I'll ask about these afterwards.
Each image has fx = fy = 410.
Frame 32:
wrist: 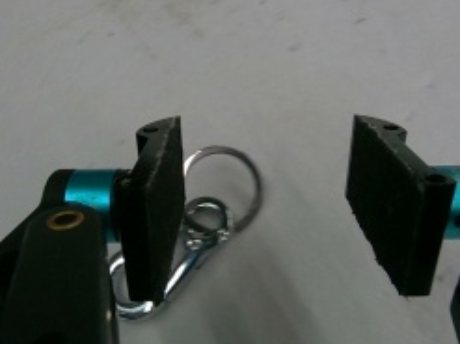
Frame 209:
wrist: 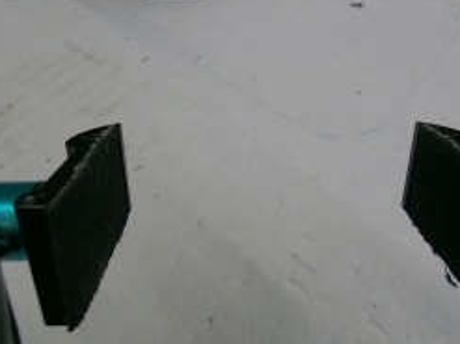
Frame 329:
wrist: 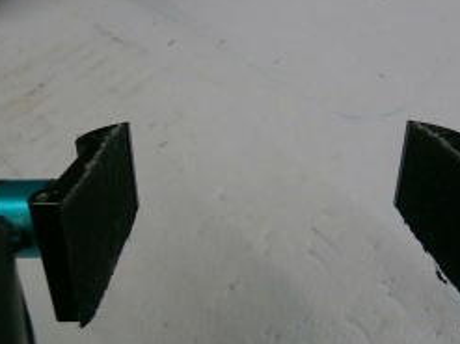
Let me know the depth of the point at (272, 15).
26.7 centimetres
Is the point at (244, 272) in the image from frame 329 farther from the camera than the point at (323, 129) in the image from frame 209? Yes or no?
no
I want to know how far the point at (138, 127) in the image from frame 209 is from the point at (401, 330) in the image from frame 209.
15.1 centimetres
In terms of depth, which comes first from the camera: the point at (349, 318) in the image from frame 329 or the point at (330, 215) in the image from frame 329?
the point at (349, 318) in the image from frame 329
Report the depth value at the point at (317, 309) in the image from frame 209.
15.6 centimetres
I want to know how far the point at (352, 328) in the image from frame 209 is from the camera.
15.2 centimetres
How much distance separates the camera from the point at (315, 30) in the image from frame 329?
25.8 centimetres
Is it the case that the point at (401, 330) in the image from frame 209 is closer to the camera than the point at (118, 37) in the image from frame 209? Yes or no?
yes
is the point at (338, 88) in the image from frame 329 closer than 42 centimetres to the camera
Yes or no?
yes
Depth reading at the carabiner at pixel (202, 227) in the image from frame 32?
13.2 centimetres
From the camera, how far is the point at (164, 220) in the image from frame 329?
17.5 centimetres
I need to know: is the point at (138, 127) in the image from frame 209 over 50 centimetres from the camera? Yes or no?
no
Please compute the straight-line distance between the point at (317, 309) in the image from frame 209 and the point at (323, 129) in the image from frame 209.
9.6 centimetres
